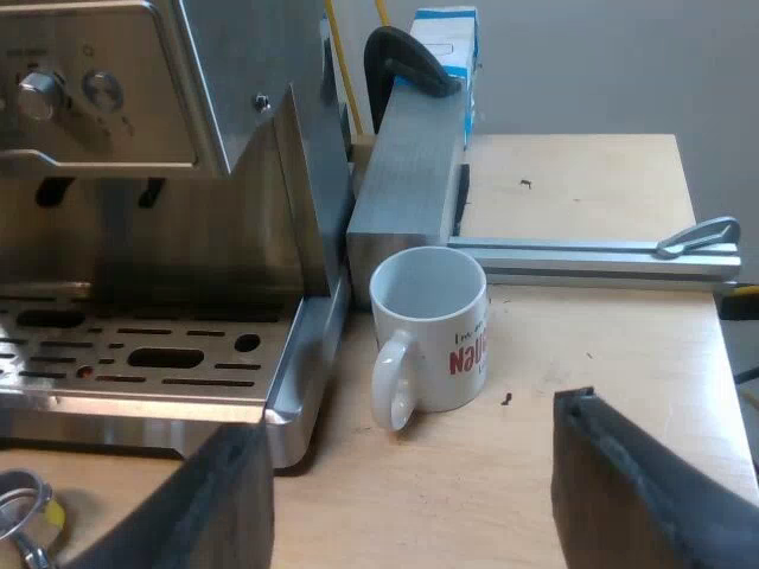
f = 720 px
The camera sees the blue-white box at a depth of 87.8 cm.
The camera sees the white mug at a depth of 47.7 cm.
The camera sees the black clamp at a depth of 77.2 cm.
The camera sees the rail at a depth of 61.2 cm.
The camera sees the drip tray at a depth of 53.4 cm.
The camera sees the aluminium block at a depth of 63.6 cm.
